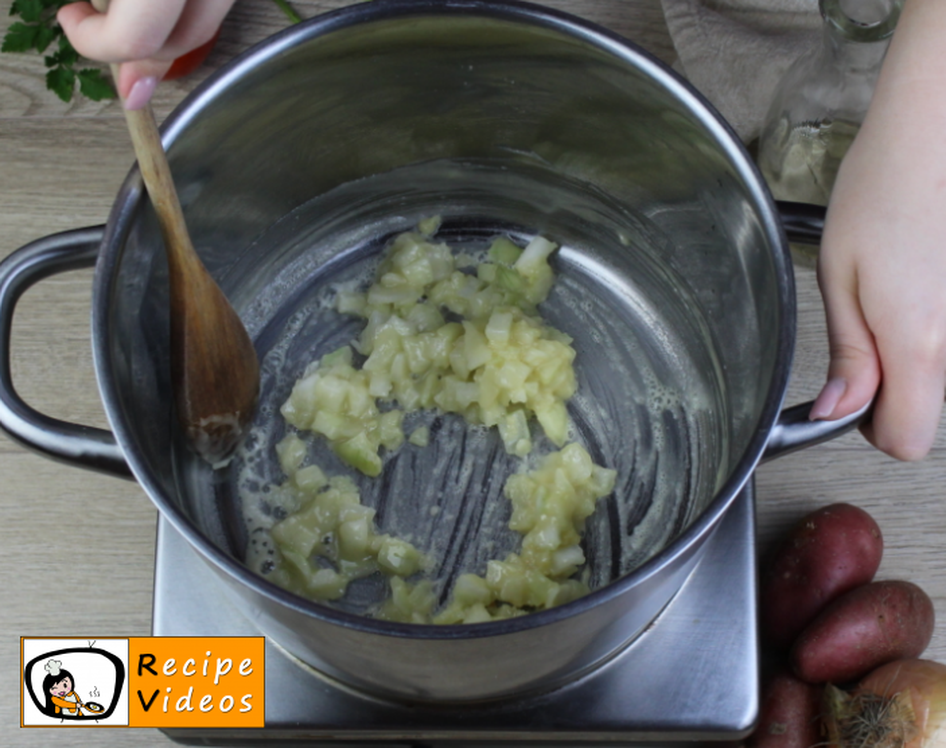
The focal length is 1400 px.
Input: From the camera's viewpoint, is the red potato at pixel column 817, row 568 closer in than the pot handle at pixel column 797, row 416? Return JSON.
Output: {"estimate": false}
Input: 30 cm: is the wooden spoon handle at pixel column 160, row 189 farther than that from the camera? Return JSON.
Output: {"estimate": true}
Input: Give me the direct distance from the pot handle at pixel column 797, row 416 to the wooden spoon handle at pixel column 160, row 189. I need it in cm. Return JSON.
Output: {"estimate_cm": 25.6}
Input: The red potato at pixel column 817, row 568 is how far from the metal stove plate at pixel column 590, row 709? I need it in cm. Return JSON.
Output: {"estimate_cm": 12.3}
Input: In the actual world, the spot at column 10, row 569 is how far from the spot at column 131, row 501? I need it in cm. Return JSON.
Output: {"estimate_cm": 6.1}
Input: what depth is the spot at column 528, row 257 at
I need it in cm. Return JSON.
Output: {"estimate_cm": 69.7}
